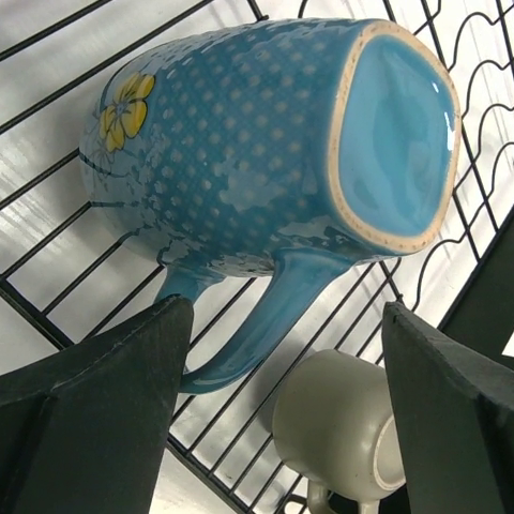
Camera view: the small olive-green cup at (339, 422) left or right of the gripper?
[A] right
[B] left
A
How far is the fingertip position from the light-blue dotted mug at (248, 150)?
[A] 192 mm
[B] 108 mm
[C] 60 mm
C
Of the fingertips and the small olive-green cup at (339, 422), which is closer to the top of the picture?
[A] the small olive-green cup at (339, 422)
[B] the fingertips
B
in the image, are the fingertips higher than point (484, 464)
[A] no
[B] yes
B
